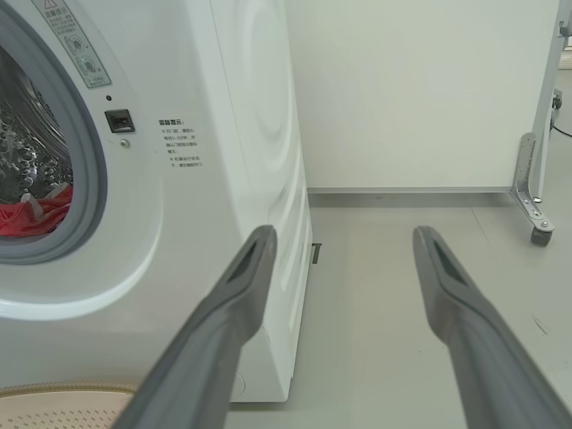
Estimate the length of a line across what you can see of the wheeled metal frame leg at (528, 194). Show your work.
True size ≈ 24.4 cm
Edge pixels: (519, 148), (539, 244)
Apparent size = √((539 − 519)² + (244 − 148)²) = 98 px
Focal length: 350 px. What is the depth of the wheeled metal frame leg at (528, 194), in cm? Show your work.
Depth = focal length × true size / apparent size = 350 × 24.4 / 98 = 87.1 cm
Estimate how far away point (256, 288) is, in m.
0.084
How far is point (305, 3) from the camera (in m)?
0.748
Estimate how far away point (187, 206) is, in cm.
33.6
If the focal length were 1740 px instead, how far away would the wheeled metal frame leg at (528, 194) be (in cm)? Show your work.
Depth = focal length × true size / apparent size = 1740 × 24.4 / 98 = 433.2 cm
